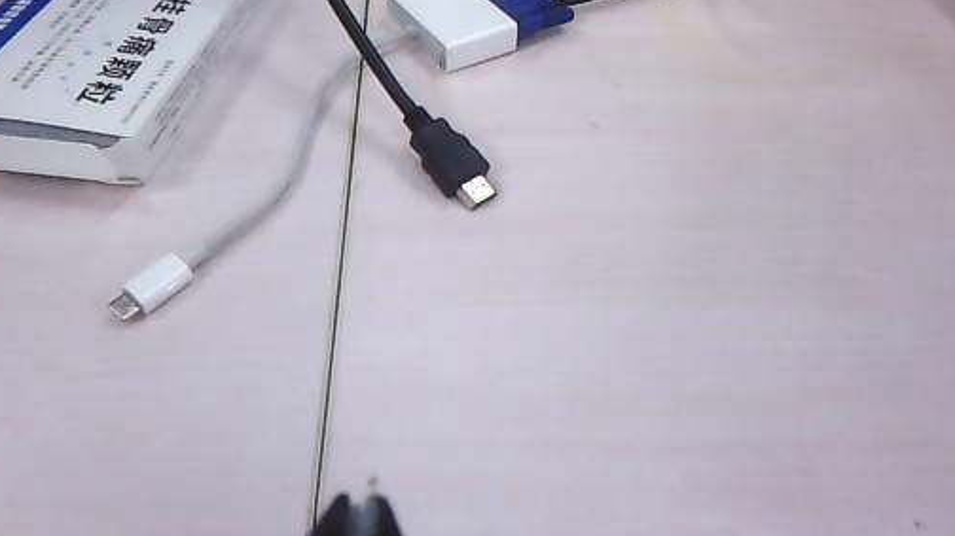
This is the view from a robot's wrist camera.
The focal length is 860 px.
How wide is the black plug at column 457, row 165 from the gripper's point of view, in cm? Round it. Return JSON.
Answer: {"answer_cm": 2}
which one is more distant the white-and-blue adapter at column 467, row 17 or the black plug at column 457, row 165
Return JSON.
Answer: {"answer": "white-and-blue adapter"}
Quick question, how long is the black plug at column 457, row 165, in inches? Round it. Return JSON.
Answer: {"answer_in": 2}
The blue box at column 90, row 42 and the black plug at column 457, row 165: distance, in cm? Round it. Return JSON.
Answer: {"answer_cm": 17}
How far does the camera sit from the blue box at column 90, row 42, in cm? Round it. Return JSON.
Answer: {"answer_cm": 36}
